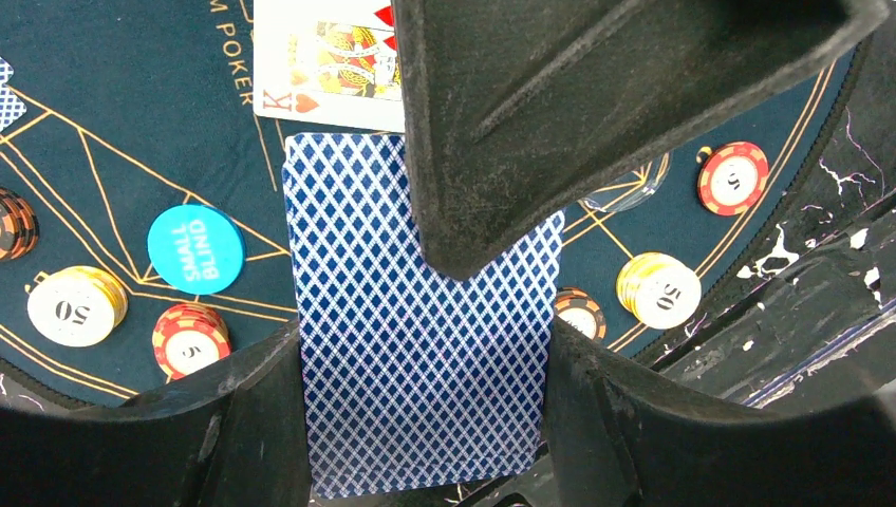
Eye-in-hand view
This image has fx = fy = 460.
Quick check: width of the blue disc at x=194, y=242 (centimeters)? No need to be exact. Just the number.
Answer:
5
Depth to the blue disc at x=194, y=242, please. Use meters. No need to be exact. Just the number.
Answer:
0.24
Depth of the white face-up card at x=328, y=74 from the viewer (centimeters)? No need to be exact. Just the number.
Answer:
23
